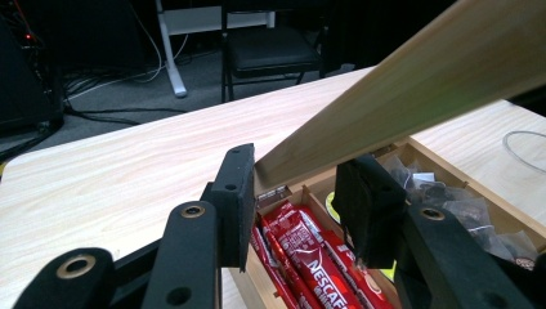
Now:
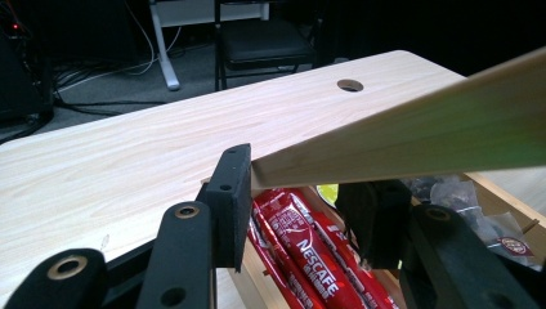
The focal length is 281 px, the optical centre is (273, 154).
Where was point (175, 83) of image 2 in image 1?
[182, 90]
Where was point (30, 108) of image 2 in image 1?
[41, 116]
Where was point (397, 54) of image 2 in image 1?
hidden
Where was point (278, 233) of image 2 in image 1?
[288, 253]
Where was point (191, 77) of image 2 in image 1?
[198, 84]
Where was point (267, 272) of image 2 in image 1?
[277, 294]
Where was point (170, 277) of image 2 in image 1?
on the gripper
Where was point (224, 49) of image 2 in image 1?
[231, 57]
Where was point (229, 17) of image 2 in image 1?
[236, 25]
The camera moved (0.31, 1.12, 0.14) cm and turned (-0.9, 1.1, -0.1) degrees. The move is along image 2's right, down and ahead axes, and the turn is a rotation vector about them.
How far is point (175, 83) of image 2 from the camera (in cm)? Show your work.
Same point in image 1: (182, 90)
Lens distortion: small
Without the rotation = (182, 90) rotated by (0.9, -1.1, 0.1) degrees = (176, 85)
Parallax in y = 85 - 83 = 2 px, too small to triangulate
Depth ≈ 170.2 cm
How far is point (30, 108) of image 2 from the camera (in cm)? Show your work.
Same point in image 1: (41, 116)
Lens distortion: small
Without the rotation = (41, 116) rotated by (0.9, -1.1, 0.1) degrees = (31, 110)
Parallax in y = 110 - 108 = 2 px, too small to triangulate
Depth ≈ 130.9 cm
